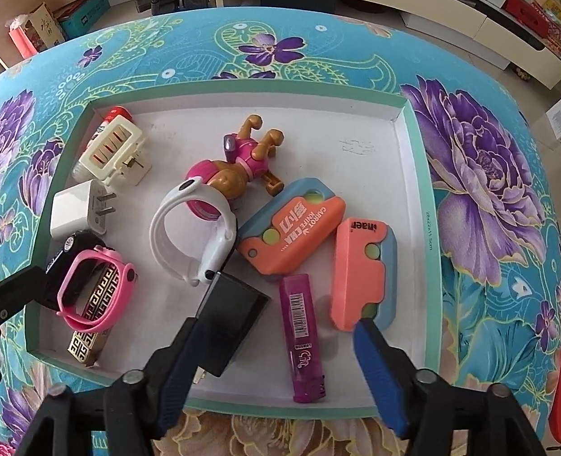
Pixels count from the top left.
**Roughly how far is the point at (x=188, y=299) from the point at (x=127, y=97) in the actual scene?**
18.6 cm

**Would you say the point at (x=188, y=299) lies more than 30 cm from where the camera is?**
No

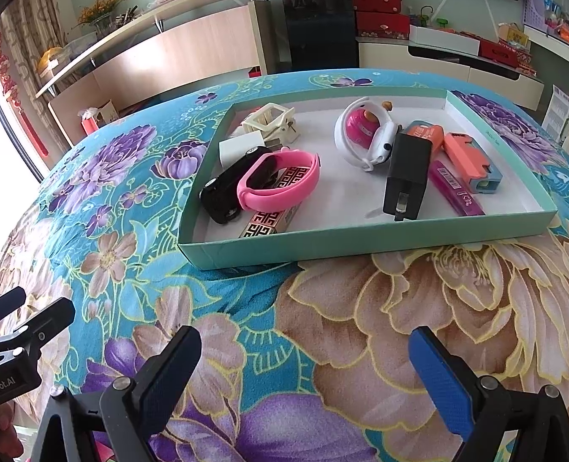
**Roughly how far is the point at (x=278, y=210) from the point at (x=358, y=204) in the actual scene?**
6.1 cm

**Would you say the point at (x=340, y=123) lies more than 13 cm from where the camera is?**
Yes

